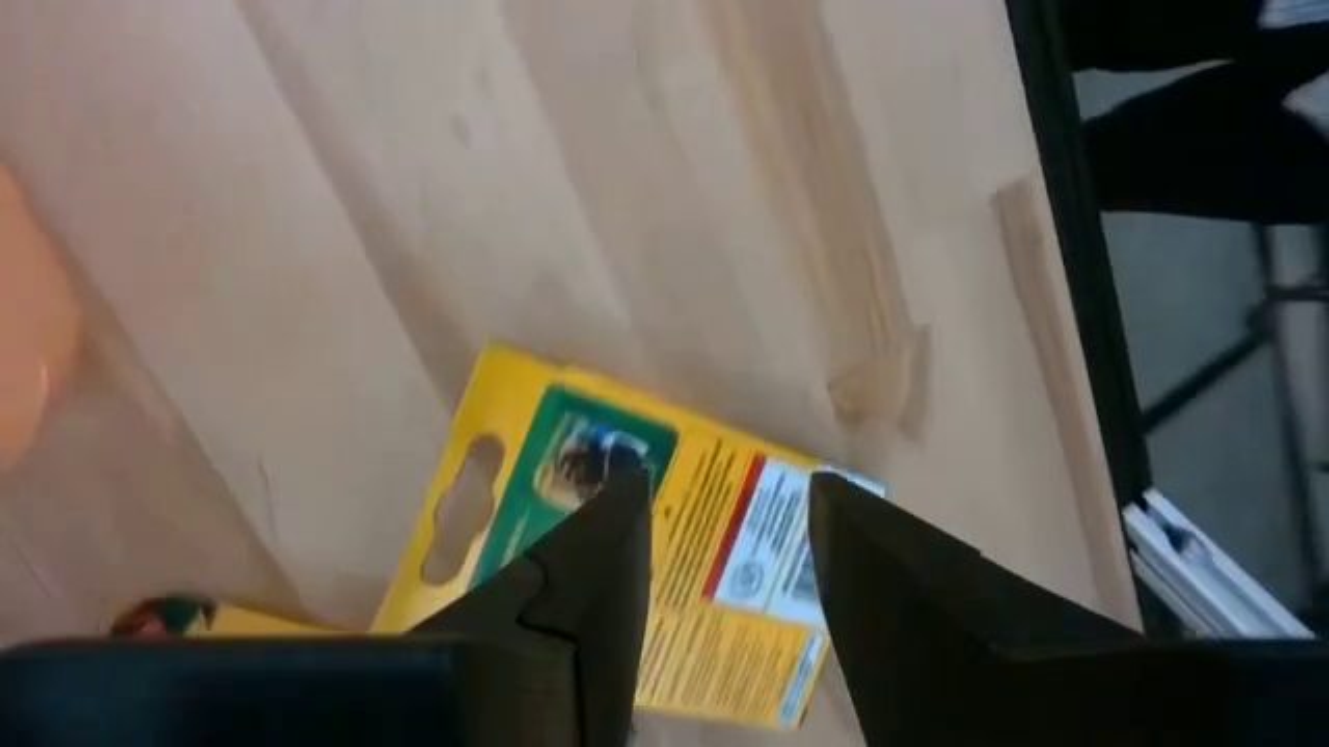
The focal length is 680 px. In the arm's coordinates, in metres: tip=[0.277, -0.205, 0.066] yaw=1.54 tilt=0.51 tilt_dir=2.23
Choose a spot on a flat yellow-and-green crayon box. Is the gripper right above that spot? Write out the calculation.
Flat yellow-and-green crayon box: at (698, 544)
Spot straight below the gripper: (643, 461)
Offset right in the image ≈ 0.015 m
Offset up in the image ≈ -0.021 m
Image right, in the arm's axes = (cos(yaw), sin(yaw)) = (cos(1.54), sin(1.54)) = (0.031, 1.000)
Image up, in the arm's axes = (-sin(yaw), cos(yaw)) = (-1.000, 0.031)
Move = offset right × image right + offset up × image up = 0.015 × (0.031, 1.000) + (-0.021) × (-1.000, 0.031) = (0.021, 0.014) m
Goal = tip + move = (0.277, -0.205) + (0.021, 0.014) = (0.298, -0.191) m
Length of the move = √(0.021² + 0.014²) = 0.025 m
Lined up (within 0.02 m)? 0.025 ≥ 0.02, so no
